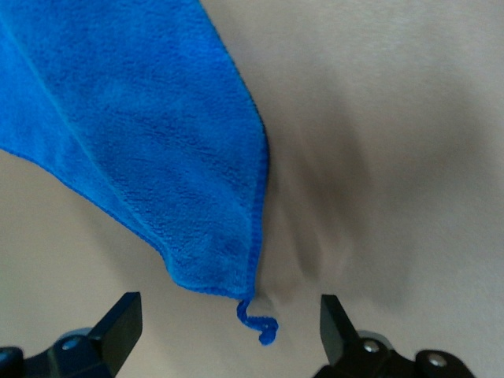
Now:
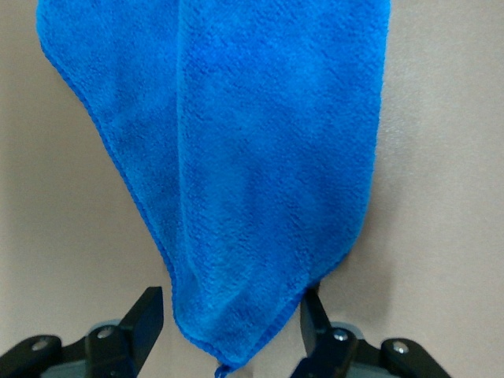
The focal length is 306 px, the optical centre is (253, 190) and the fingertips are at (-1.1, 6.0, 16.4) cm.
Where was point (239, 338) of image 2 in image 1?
[232, 271]
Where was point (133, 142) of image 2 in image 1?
[76, 169]
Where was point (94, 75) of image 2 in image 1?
[24, 137]
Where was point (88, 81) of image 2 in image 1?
[24, 144]
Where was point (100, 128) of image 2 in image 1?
[53, 173]
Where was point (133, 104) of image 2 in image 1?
[59, 141]
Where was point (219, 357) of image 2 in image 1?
[229, 295]
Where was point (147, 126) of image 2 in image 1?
[76, 150]
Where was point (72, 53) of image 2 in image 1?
[1, 130]
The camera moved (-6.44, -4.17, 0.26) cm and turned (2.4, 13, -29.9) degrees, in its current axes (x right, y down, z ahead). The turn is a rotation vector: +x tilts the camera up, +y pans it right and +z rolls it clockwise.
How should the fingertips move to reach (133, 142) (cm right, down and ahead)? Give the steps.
Match in image 1: (76, 169)
Lens distortion: small
Without the rotation = (76, 169) rotated by (-2.4, -13, 29.9) degrees = (12, 60)
Disparity in x = 12 − 133 = -121 px
Pixels from centre = 12 − 253 = -241 px
Depth = (focal length × move right − pixels from centre × move ahead) / disparity = (306 × (-6.44) − (-241) × 0.26) / (-121) = (-1970.64 − (-62.66)) / (-121) = -1907.98 / (-121) = 15.8 cm
Right of the camera = (x − centre x) × depth / focal length = (133 − 253) × 15.8 / 306 = -6.2 cm
Down from the camera = (y − centre y) × depth / focal length = (142 − 190) × 15.8 / 306 = -2.5 cm
From the fingertips = (right, down, depth) − fingertips = (-6.2, -2.5, 15.8) − (-1.1, 6.0, 16.4) = (-5.1, -8.5, -0.6) cm
Between the fingers? no
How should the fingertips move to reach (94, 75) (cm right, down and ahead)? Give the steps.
Match in image 1: (24, 137)
Lens distortion: small
Without the rotation = (24, 137) rotated by (-2.4, -13, 29.9) degrees = (-29, -8)
Disparity in x = -29 − 94 = -123 px
Pixels from centre = -29 − 253 = -282 px
Depth = (focal length × move right − pixels from centre × move ahead) / disparity = (306 × (-6.44) − (-282) × 0.26) / (-123) = (-1970.64 − (-73.32)) / (-123) = -1897.32 / (-123) = 15.4 cm
Right of the camera = (x − centre x) × depth / focal length = (94 − 253) × 15.4 / 306 = -8.0 cm
Down from the camera = (y − centre y) × depth / focal length = (75 − 190) × 15.4 / 306 = -5.8 cm
From the fingertips = (right, down, depth) − fingertips = (-8.0, -5.8, 15.4) − (-1.1, 6.0, 16.4) = (-6.9, -11.8, -1.0) cm
Between the fingers? no
